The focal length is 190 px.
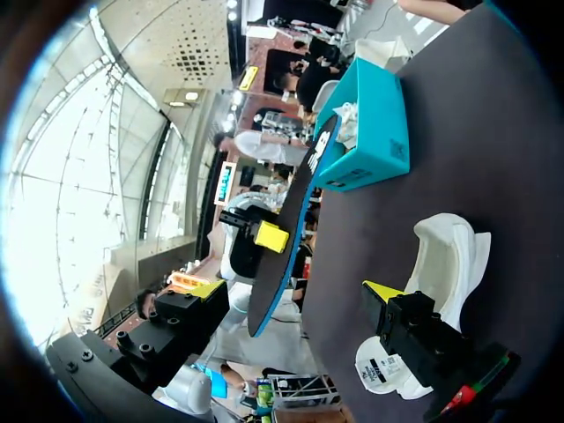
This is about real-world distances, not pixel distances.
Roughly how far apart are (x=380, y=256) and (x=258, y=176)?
20.437 ft

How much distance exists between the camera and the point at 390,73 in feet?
1.124

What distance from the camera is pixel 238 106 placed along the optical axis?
5366 millimetres

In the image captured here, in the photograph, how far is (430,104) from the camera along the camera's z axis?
0.261 m

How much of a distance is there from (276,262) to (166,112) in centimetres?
713.3

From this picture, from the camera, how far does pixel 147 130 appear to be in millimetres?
3915

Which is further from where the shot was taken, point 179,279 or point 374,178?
point 179,279

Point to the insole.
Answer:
(286, 229)

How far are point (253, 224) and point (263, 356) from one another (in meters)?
0.859

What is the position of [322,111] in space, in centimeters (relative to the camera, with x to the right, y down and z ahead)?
(10.6, -39.8, 61.6)

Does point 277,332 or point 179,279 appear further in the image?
point 179,279

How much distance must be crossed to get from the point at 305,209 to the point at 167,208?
22.891 feet

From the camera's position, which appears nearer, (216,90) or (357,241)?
(357,241)

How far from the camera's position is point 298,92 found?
1.425 meters

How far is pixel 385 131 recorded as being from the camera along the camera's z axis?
0.324 m

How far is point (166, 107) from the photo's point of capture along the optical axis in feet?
14.286

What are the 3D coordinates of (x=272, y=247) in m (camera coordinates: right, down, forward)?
(-0.023, 0.031, 0.188)

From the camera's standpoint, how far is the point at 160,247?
16.598 feet
